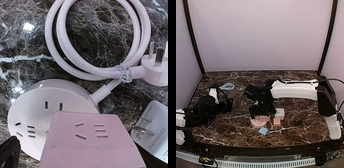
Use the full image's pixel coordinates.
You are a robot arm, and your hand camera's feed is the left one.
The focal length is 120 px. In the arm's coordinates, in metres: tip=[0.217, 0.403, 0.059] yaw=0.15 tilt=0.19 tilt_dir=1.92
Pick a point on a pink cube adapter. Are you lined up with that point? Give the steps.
Pink cube adapter: pixel (91, 140)
Where the gripper would land: (72, 119)
Gap right in the image ≈ 0.013 m
Gap up in the image ≈ 0.022 m (measured in the arm's xy plane; from this camera angle, the point appears below the landing spot)
Image right, in the arm's axes = (cos(yaw), sin(yaw)) = (cos(0.15), sin(0.15)) = (0.989, 0.149)
Image up, in the arm's axes = (-sin(yaw), cos(yaw)) = (-0.149, 0.989)
Move = gap right * image right + gap up * image up = 0.013 * (0.989, 0.149) + 0.022 * (-0.149, 0.989) = (0.010, 0.024) m
New position = tip + move = (0.217, 0.403) + (0.010, 0.024) = (0.227, 0.427) m
Distance to move = sqrt(0.010^2 + 0.024^2) = 0.026 m
Lined up (within 0.02 m)? 0.026 >= 0.02, so no
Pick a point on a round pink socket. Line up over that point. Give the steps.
Round pink socket: pixel (31, 112)
Where the gripper would land: (72, 119)
Gap right in the image ≈ -0.036 m
Gap up in the image ≈ 0.024 m
Image right, in the arm's axes = (cos(yaw), sin(yaw)) = (cos(0.15), sin(0.15)) = (0.989, 0.149)
Image up, in the arm's axes = (-sin(yaw), cos(yaw)) = (-0.149, 0.989)
Move = gap right * image right + gap up * image up = -0.036 * (0.989, 0.149) + 0.024 * (-0.149, 0.989) = (-0.039, 0.018) m
New position = tip + move = (0.217, 0.403) + (-0.039, 0.018) = (0.178, 0.421) m
Distance to move = sqrt((-0.039)^2 + 0.018^2) = 0.043 m
Already lined up (within 0.02 m)? 0.043 >= 0.02, so no
